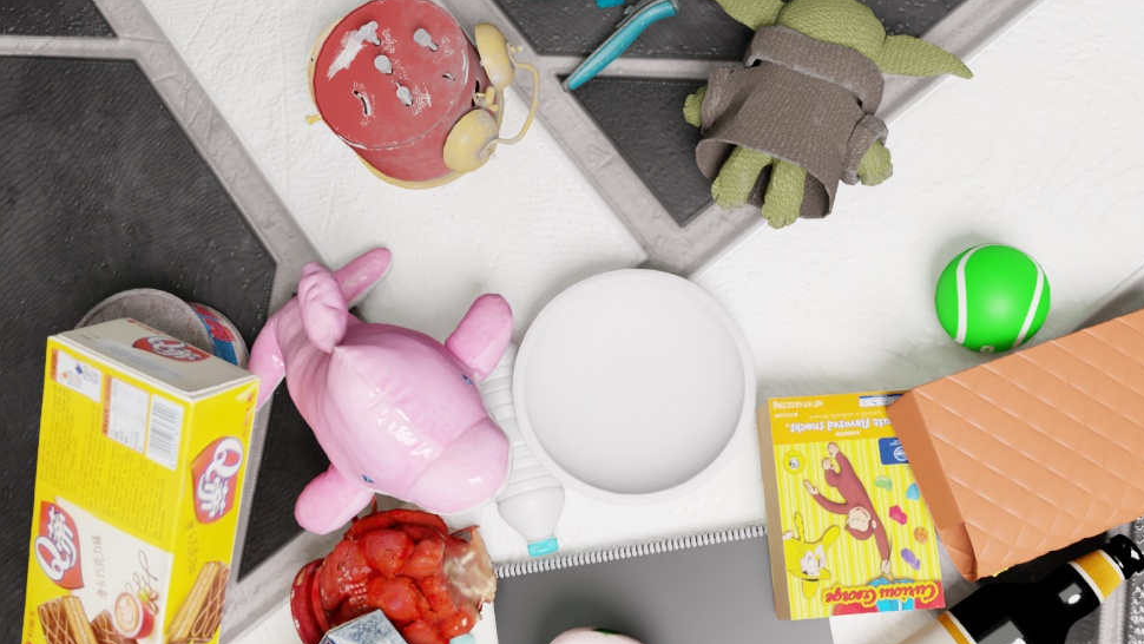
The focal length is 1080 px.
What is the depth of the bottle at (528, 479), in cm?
69.4
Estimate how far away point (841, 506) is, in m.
0.617
